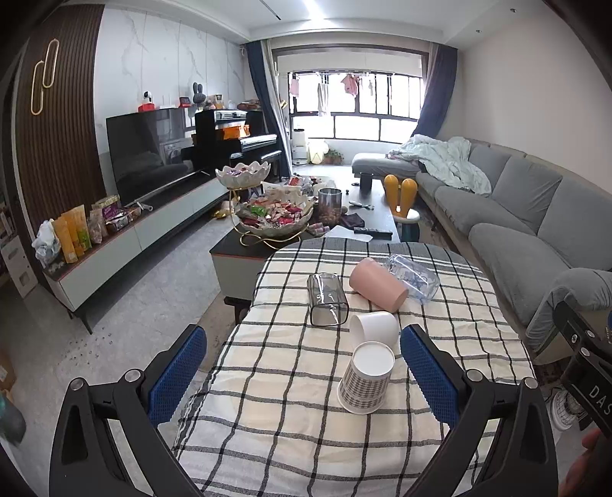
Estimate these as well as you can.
Judging by depth only, is the point at (331, 101) nearer to the viewer than the point at (221, 126)? Write 1 for yes and 0 for no.
0
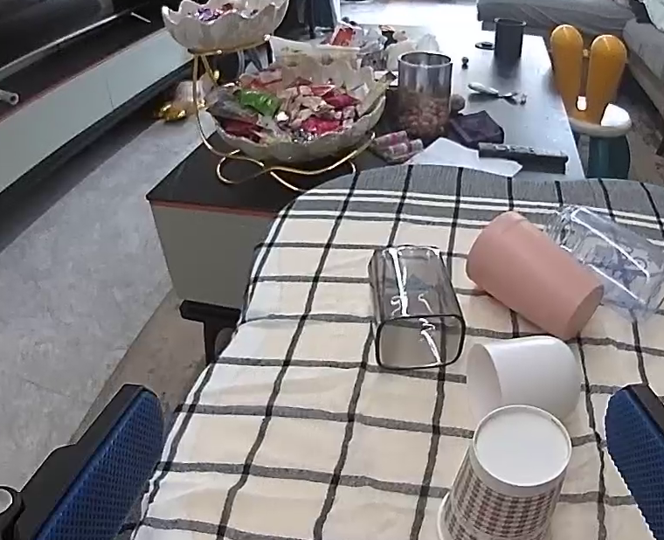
Judging by depth only, is the point at (119, 241) nearer to the viewer than the point at (340, 15)? Write 1 for yes and 0 for no.
1
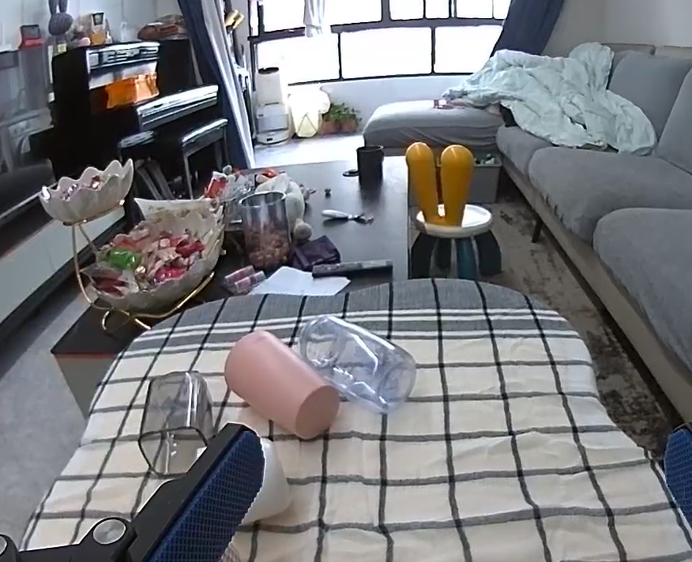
Judging by depth only, is the point at (534, 418) nearer to the viewer than the point at (134, 425)? Write 1 for yes and 0 for no.
1
